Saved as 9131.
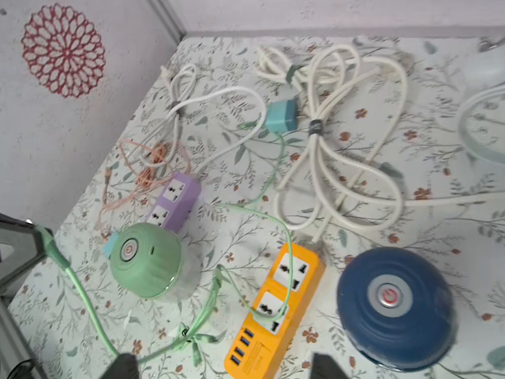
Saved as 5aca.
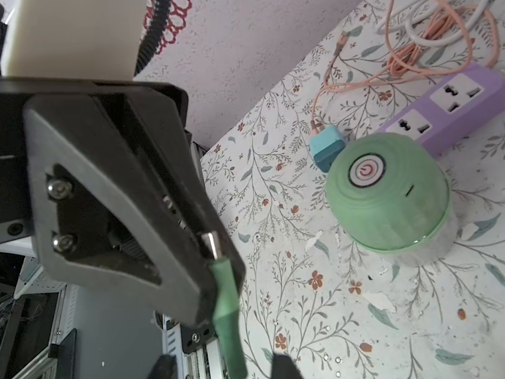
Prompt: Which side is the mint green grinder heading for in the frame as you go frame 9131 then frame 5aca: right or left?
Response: Right

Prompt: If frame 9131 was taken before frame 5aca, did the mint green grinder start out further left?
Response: Yes

